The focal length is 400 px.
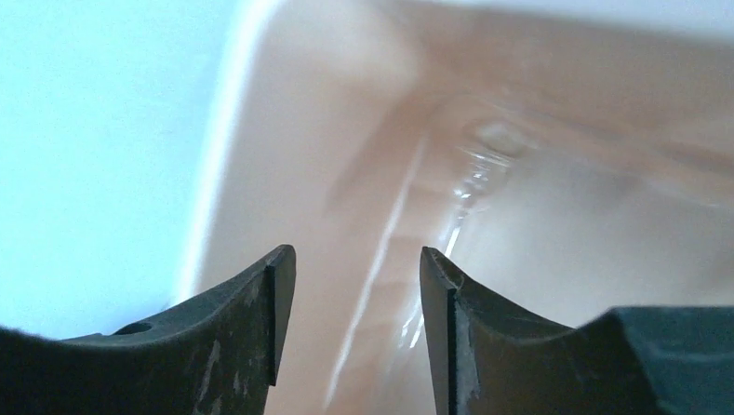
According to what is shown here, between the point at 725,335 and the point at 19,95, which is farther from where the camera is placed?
the point at 19,95

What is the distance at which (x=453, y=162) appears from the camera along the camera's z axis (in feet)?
0.716

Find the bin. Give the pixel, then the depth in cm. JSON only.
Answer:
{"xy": [548, 219], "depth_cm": 20.2}

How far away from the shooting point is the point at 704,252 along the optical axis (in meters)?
0.164

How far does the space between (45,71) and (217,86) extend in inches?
3.06

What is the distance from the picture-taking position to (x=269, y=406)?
0.668ft

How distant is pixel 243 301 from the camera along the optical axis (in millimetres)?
96

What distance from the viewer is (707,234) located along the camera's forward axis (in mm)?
163

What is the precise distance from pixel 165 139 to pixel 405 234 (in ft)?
0.520

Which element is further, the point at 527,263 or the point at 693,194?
the point at 527,263

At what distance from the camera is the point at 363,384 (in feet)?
0.846

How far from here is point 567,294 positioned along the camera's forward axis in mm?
197

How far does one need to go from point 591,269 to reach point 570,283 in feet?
0.039

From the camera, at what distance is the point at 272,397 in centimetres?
20.3

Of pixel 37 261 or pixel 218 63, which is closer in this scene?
pixel 218 63

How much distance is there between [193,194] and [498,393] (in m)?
0.298

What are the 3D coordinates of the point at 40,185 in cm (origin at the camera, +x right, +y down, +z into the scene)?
(-19.0, -1.3, 23.5)

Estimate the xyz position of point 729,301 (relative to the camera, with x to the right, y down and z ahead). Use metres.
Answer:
(0.146, 0.038, 0.159)
